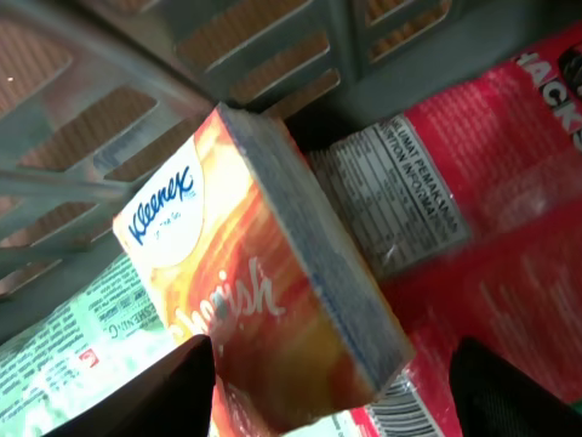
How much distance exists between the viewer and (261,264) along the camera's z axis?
3.32 inches

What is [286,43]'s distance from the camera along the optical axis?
8.1cm

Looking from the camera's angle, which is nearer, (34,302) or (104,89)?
(104,89)

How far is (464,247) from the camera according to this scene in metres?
0.102

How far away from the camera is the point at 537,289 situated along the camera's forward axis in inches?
3.86

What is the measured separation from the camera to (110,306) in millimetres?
128

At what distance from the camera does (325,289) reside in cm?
8.0

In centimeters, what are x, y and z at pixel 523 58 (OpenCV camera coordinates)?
(6.6, -4.5, 10.5)

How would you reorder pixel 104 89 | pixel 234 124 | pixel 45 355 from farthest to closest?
pixel 45 355 → pixel 234 124 → pixel 104 89

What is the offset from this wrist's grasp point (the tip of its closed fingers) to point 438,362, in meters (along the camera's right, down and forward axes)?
(0.032, 0.006, 0.010)

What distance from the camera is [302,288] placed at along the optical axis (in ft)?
0.262

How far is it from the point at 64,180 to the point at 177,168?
0.023 m

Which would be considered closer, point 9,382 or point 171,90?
point 171,90

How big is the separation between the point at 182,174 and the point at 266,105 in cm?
2.8

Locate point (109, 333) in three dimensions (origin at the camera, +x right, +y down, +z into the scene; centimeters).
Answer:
(-5.6, 3.5, 12.7)

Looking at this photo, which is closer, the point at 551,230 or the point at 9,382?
the point at 551,230

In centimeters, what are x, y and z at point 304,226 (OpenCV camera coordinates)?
(0.3, 0.2, 8.7)

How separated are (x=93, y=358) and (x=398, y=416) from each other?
9.5 centimetres

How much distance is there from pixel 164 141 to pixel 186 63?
2.7 cm

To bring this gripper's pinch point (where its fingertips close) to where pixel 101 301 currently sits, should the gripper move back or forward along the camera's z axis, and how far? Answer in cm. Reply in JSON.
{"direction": "forward", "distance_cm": 3.4}

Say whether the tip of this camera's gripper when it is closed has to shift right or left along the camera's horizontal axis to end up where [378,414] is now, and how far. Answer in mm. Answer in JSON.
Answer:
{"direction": "right", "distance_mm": 18}

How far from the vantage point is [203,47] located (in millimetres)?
70

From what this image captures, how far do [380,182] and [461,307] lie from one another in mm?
41

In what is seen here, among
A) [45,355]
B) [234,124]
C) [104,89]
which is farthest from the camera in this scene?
[45,355]

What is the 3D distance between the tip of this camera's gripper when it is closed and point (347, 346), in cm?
1.9

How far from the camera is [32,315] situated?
14.2 centimetres

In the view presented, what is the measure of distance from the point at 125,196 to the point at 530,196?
0.359ft
